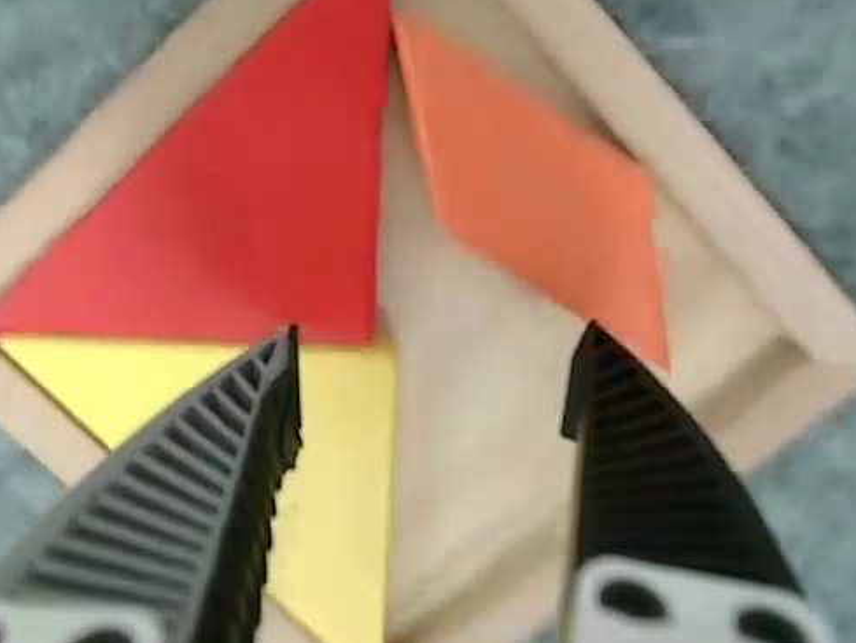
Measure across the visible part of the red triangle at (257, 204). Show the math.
Real size ≈ 4.3 cm
Edges: (177, 123), (374, 323)
Size in pixels = √((374 - 177)² + (323 - 123)²) = 281 px
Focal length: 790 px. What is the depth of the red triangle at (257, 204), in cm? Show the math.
Depth = focal length · real size / size in pixels = 790 · 4.3 / 281 = 12.1 cm
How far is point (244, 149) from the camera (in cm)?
11.9
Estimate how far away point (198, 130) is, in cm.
11.8
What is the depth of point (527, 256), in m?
0.119
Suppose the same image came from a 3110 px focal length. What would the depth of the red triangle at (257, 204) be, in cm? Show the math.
Depth = focal length · real size / size in pixels = 3110 · 4.3 / 281 = 47.6 cm
